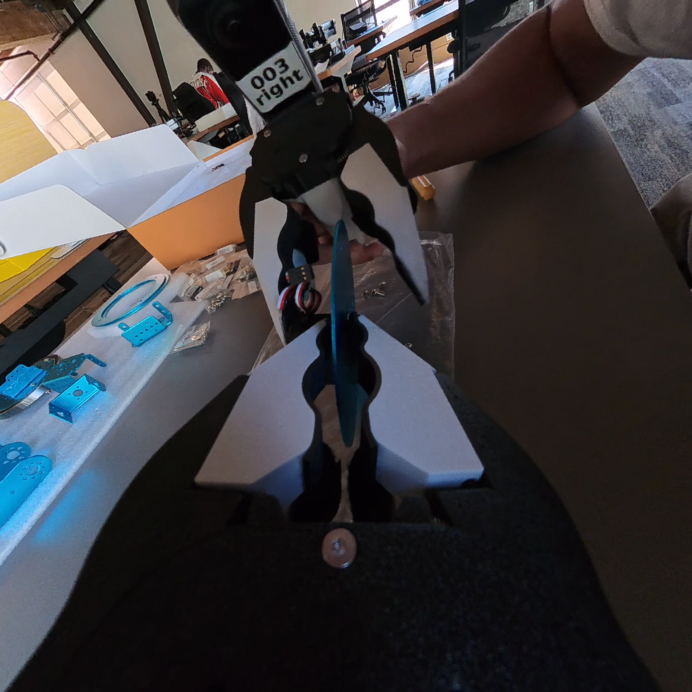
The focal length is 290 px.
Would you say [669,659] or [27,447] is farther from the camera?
[27,447]

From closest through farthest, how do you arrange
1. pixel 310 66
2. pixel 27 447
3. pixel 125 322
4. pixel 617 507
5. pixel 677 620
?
pixel 677 620 → pixel 617 507 → pixel 310 66 → pixel 27 447 → pixel 125 322

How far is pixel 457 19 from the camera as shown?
1.584 meters

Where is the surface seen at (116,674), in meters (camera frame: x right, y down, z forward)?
(-0.030, 0.042, 0.038)

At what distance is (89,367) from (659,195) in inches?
74.73

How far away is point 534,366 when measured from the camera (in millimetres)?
175

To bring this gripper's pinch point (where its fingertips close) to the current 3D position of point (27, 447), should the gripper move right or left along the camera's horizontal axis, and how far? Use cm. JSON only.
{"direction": "left", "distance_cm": 32.5}

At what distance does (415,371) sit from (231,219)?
45.0 cm

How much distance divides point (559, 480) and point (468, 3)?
7.592 feet

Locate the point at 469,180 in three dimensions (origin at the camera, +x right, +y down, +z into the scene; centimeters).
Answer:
(14.5, -19.5, 34.2)

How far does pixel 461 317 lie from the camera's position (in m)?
0.219

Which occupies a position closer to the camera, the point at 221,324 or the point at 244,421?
the point at 244,421

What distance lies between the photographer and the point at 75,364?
34.3 centimetres

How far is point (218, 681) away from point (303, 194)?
219 millimetres

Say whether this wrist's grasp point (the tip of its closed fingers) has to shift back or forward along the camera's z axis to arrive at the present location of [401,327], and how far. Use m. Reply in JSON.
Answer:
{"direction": "forward", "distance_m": 0.082}

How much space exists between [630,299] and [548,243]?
7.8 centimetres

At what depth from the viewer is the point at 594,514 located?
125 millimetres

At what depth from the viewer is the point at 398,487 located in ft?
0.229

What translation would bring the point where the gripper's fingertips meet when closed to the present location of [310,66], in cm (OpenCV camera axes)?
(-2.1, -15.3, 2.2)

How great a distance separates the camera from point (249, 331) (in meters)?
0.307

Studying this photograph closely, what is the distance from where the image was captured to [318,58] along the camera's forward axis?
2.241 metres

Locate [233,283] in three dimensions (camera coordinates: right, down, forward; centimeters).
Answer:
(-15.2, -8.5, 39.2)

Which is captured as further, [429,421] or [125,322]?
[125,322]

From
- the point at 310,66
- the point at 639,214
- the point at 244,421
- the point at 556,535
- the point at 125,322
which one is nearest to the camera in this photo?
the point at 556,535

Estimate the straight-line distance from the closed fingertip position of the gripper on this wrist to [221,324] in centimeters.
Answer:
23.5

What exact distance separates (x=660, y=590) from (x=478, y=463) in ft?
0.365

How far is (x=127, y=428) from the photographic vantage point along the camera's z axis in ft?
0.914
